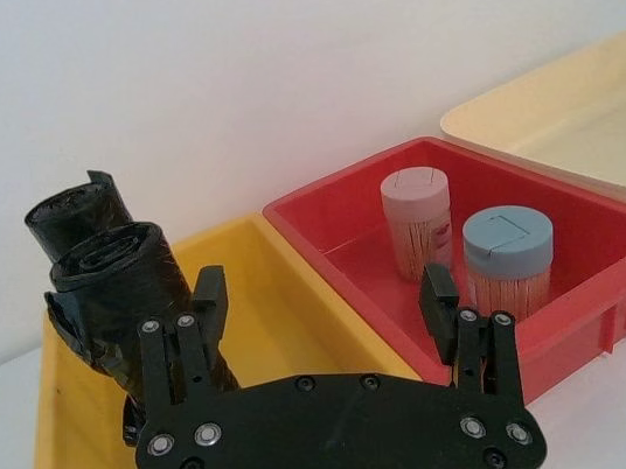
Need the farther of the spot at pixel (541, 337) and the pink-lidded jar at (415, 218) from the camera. pink-lidded jar at (415, 218)
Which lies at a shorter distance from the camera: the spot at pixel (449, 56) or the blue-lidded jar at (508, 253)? blue-lidded jar at (508, 253)
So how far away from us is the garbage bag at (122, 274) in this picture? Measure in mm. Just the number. 174
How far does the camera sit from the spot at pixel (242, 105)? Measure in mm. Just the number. 418
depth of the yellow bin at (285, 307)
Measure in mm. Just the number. 365
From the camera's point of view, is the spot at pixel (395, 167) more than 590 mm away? Nope
